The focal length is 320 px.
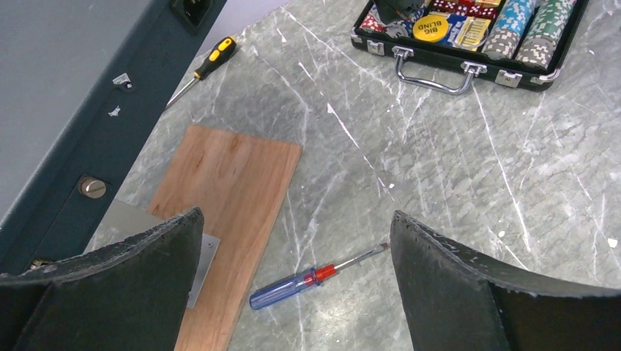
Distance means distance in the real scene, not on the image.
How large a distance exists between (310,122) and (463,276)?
1.474 ft

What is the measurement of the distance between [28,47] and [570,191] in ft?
1.74

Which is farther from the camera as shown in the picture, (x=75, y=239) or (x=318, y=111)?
(x=318, y=111)

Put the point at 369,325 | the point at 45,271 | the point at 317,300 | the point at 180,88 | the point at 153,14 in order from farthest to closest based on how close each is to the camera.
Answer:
the point at 180,88, the point at 317,300, the point at 369,325, the point at 153,14, the point at 45,271

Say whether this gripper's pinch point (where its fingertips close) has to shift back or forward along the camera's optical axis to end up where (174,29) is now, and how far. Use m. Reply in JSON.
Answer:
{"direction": "forward", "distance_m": 0.047}

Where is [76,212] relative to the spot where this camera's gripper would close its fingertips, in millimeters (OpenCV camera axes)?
(-118, 1, 18)

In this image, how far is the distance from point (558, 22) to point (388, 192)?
31.3 centimetres

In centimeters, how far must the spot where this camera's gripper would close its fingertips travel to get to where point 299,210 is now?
31.0

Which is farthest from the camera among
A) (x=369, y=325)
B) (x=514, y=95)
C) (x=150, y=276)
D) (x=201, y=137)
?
(x=201, y=137)

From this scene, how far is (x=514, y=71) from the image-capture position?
0.41 meters

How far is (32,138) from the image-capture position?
0.529 feet

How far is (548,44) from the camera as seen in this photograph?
405mm

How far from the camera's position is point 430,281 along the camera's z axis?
9.8 cm

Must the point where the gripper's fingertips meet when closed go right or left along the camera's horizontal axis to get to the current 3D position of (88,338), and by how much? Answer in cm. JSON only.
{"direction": "left", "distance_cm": 4.5}

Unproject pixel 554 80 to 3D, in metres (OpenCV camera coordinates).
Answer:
(0.313, -0.124, 0.400)

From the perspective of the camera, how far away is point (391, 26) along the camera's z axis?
48.4 cm

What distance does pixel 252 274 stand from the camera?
1.411 ft

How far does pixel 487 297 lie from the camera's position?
67 millimetres

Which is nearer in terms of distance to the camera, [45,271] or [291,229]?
[45,271]

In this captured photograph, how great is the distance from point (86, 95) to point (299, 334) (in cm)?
34.8

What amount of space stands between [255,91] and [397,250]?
0.49m

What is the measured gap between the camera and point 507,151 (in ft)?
1.34

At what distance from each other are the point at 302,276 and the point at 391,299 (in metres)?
0.11

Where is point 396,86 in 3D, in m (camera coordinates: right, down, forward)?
(0.136, -0.142, 0.493)

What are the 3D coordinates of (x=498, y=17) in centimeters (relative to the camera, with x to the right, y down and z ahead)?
(26.9, -22.8, 44.5)

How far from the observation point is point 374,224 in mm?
420

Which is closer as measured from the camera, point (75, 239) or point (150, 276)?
point (150, 276)
